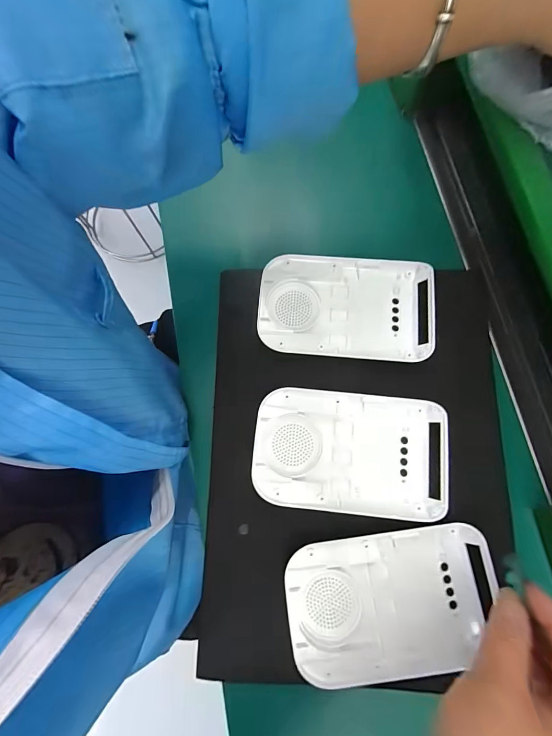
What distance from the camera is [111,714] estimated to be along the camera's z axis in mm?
311

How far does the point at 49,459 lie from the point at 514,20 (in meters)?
0.348

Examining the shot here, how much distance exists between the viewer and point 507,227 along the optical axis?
332 mm

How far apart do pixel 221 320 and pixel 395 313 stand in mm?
170

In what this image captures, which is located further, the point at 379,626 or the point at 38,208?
the point at 379,626

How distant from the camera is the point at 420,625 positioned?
25.3 centimetres

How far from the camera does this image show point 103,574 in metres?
0.137

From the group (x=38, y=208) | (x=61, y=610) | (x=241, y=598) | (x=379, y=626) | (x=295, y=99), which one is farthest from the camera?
(x=241, y=598)

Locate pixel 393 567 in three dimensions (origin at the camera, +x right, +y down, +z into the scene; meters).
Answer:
(0.096, 0.163, 0.265)

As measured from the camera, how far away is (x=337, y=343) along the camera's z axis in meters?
0.302

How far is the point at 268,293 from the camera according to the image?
0.999 feet

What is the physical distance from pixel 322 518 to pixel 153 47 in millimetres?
366

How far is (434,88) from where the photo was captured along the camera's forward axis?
0.310 meters

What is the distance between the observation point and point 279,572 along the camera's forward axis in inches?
12.21

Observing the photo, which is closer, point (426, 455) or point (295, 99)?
point (295, 99)

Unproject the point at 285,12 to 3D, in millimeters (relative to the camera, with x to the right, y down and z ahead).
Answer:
(5, -177, 161)

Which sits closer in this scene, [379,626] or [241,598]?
[379,626]

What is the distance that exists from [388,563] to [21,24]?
0.371 meters

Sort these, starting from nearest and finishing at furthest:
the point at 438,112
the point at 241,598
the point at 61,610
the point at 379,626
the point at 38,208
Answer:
the point at 61,610, the point at 38,208, the point at 379,626, the point at 241,598, the point at 438,112

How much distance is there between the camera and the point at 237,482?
352mm

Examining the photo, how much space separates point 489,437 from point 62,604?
14.01 inches

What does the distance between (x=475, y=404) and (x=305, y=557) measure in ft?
0.750

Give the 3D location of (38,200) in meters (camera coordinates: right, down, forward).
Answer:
(-0.109, -0.077, 0.149)
